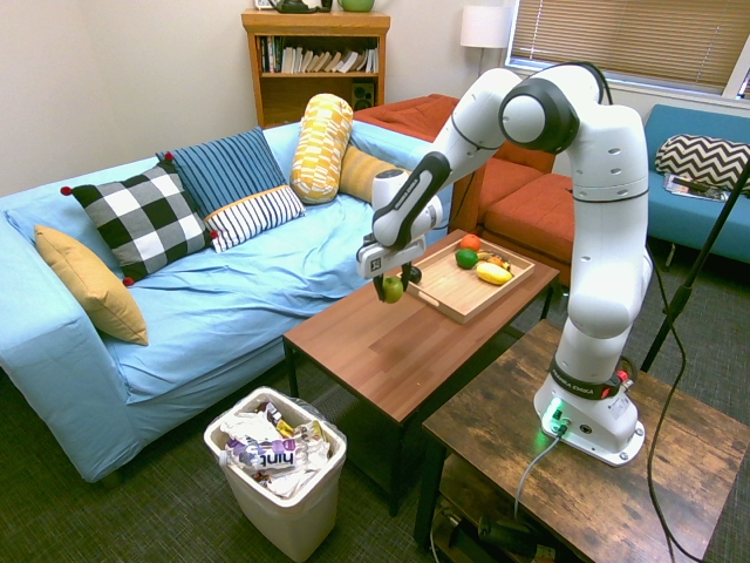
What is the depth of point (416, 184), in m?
0.903
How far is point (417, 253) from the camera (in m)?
1.223
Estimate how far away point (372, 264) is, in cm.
114.3
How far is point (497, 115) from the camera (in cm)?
79.8
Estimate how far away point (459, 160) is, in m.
0.859
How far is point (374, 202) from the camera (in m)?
1.084
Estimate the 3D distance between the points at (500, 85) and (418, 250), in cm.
51.7
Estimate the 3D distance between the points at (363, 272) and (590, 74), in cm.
62.7
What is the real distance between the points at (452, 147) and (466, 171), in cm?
5.7
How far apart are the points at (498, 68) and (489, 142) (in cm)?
12.1
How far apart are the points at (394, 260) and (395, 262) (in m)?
0.006
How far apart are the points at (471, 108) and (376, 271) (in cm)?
47.4
